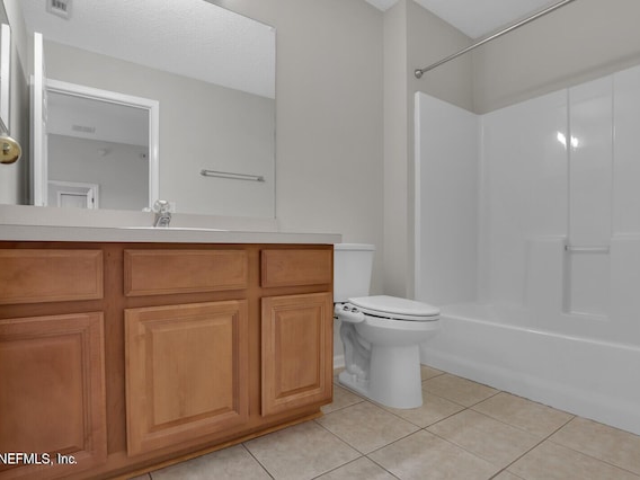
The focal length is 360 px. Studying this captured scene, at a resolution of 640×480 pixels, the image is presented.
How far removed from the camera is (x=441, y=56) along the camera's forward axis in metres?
2.72

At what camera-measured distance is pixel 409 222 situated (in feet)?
8.13

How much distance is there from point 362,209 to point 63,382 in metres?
1.88

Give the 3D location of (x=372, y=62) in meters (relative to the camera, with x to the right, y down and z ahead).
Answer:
(0.37, -1.24, 2.54)

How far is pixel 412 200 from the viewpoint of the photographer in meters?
2.50

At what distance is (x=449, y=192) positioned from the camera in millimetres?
2692

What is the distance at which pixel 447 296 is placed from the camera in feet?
8.73

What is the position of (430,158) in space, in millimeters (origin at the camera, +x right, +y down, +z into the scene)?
(781, -576, 2570)

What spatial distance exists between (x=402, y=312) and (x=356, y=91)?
155 centimetres

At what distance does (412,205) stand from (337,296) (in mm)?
906

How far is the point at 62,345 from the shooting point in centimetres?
101

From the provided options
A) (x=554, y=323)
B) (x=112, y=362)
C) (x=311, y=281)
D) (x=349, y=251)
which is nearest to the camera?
(x=112, y=362)

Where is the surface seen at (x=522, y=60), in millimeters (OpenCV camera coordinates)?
(1518, -1350, 2752)

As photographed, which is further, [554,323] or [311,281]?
[554,323]

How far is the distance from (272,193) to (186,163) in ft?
1.59

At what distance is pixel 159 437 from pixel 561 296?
2518 millimetres

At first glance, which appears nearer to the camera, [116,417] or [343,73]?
[116,417]

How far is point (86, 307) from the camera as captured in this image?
105 cm

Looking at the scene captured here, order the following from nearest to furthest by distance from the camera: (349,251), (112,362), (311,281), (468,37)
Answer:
1. (112,362)
2. (311,281)
3. (349,251)
4. (468,37)

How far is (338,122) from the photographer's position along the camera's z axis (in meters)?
2.36

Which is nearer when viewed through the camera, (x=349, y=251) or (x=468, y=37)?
(x=349, y=251)

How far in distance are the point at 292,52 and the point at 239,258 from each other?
145 centimetres

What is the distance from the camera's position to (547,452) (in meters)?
1.41
